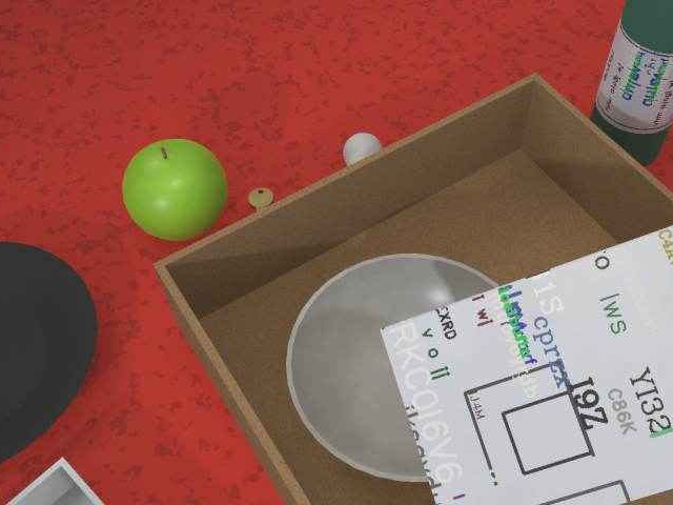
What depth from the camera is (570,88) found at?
656mm

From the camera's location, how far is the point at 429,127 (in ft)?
1.753

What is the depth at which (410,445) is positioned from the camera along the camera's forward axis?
18.75 inches

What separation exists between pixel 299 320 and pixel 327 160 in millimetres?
177

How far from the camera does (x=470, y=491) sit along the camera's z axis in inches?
15.96

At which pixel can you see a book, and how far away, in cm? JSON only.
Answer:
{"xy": [591, 380], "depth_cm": 39.9}

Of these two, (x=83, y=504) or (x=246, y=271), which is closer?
(x=83, y=504)

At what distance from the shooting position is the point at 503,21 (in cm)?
70.9

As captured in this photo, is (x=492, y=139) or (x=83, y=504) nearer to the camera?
(x=83, y=504)

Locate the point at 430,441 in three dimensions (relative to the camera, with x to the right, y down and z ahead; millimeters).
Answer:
(50, 100, 415)

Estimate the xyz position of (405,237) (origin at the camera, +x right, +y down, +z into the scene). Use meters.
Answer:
(0.050, -0.011, 0.571)

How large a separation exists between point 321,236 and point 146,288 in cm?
12.8

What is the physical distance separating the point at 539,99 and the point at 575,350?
22.8 centimetres

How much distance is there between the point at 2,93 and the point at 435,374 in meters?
0.469

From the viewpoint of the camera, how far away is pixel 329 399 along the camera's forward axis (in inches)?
19.19

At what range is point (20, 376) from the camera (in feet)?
1.705

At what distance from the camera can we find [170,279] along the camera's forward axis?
472 mm
